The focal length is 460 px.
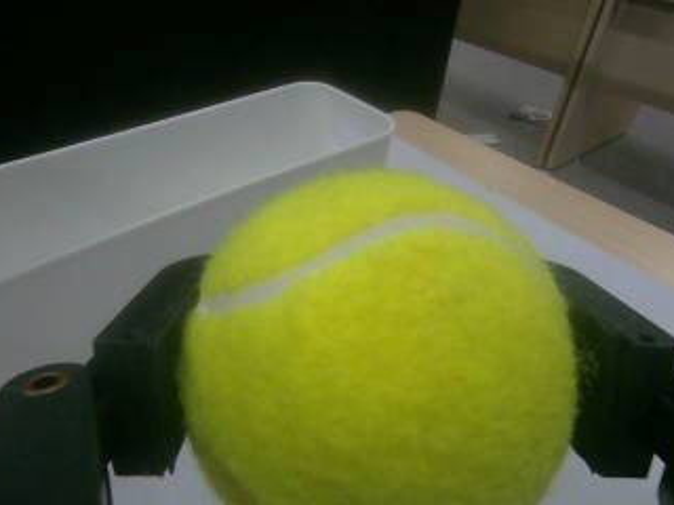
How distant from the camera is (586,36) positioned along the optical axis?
4.726 ft

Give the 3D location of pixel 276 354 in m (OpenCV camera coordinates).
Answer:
(-0.007, 0.011, 0.050)

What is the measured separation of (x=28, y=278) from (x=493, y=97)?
2.358m

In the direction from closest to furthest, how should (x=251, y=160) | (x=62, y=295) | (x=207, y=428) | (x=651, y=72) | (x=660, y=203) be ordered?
(x=207, y=428) < (x=62, y=295) < (x=251, y=160) < (x=651, y=72) < (x=660, y=203)

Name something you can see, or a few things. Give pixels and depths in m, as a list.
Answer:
- ball (373, 348): 0.049 m
- bin (87, 219): 0.275 m

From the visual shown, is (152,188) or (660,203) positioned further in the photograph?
(660,203)

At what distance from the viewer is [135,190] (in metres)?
0.287

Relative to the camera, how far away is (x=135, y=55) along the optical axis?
40.04 inches

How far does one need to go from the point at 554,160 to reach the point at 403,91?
26.70 inches

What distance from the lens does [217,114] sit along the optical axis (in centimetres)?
30.2

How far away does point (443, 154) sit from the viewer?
19.54 inches

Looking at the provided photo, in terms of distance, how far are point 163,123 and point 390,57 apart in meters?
1.252

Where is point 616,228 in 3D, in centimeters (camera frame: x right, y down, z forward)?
(24.4, -2.1, 40.6)

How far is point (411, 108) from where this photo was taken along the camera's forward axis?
1.488 metres

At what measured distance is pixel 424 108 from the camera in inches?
57.87

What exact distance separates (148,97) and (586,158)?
1611 mm

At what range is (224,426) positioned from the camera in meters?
0.053

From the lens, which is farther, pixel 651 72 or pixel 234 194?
pixel 651 72
